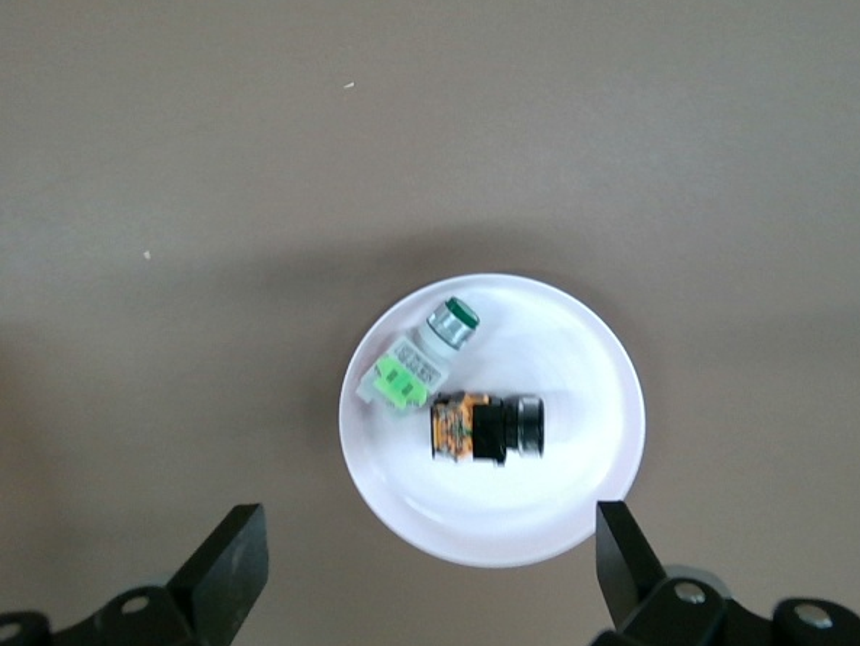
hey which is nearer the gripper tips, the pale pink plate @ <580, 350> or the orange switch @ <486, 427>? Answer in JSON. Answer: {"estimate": "orange switch"}
